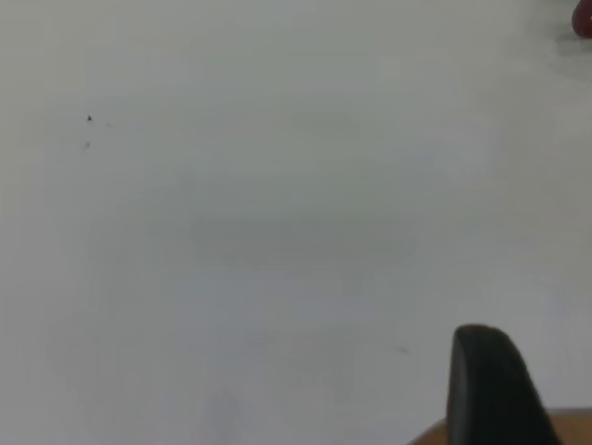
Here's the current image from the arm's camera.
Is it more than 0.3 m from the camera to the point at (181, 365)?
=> yes
